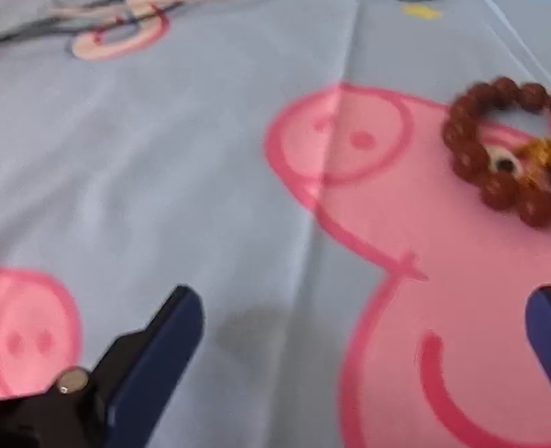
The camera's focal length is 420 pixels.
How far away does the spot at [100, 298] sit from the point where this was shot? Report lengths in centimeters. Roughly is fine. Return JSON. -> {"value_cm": 14}
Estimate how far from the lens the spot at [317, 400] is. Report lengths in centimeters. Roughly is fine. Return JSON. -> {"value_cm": 12}
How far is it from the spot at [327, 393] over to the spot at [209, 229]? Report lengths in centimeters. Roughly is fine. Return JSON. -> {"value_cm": 7}
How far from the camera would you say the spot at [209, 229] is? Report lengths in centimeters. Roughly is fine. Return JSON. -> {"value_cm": 16}
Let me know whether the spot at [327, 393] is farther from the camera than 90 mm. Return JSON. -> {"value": true}
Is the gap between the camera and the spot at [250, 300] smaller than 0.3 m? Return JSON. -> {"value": true}
